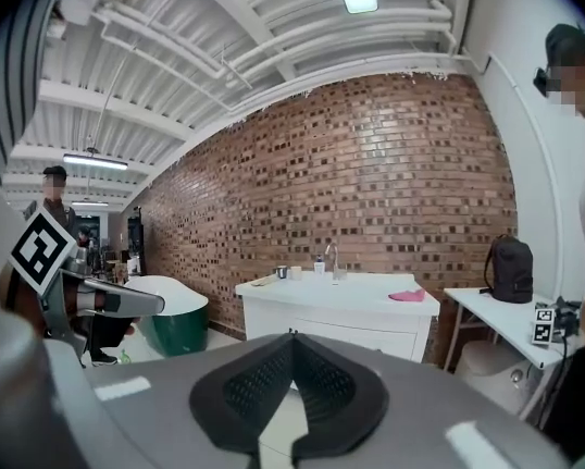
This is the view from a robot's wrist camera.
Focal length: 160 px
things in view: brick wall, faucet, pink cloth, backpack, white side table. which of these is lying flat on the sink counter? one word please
cloth
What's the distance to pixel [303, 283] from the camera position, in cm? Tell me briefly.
Looks like 103.9 centimeters.
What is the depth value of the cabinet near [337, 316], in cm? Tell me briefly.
It's roughly 67.0 centimeters from the lens.
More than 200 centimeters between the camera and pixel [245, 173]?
No
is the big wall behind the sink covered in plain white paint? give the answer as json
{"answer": "no"}
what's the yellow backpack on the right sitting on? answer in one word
table (the backpack is black, not yellow)
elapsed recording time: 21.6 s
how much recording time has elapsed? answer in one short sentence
21.6 seconds of recording have elapsed.
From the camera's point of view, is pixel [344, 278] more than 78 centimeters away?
Yes
